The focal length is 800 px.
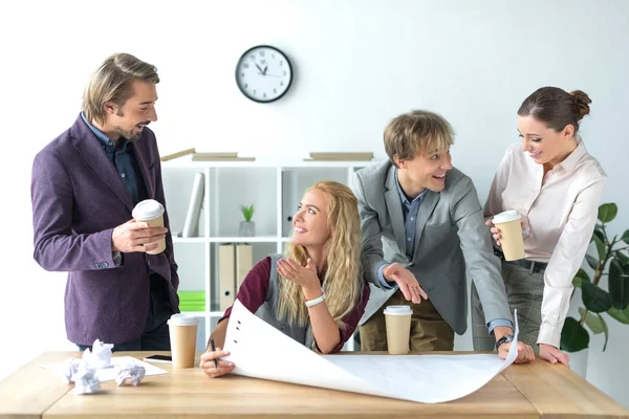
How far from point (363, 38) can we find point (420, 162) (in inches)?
72.4

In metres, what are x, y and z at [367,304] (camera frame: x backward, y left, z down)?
(-2.81, -0.19, 0.33)

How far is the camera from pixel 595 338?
4.44 meters

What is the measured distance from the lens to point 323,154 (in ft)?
13.5

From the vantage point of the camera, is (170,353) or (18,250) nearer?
(170,353)

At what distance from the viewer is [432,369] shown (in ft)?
6.73

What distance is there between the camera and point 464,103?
4348mm

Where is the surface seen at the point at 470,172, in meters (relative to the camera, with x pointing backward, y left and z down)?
(-4.35, -0.85, -0.20)

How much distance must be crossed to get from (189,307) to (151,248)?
216 centimetres

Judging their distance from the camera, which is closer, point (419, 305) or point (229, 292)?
point (419, 305)

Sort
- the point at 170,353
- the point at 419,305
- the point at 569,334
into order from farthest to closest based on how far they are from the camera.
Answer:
the point at 569,334, the point at 419,305, the point at 170,353

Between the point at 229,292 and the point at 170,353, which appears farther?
the point at 229,292

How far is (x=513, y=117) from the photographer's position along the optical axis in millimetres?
4344

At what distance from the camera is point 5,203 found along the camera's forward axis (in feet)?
14.4

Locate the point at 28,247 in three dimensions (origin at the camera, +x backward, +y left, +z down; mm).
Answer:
(-4395, 1571, 210)

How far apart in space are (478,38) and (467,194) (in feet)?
6.20

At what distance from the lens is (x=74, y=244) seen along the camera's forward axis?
2.28 metres

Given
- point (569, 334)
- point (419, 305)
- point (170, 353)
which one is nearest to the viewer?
point (170, 353)

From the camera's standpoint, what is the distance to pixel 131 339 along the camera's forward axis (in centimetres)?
250

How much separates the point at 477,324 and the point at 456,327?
0.12 meters

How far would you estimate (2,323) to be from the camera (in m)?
4.43

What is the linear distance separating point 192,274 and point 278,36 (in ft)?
4.61

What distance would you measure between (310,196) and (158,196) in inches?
23.4
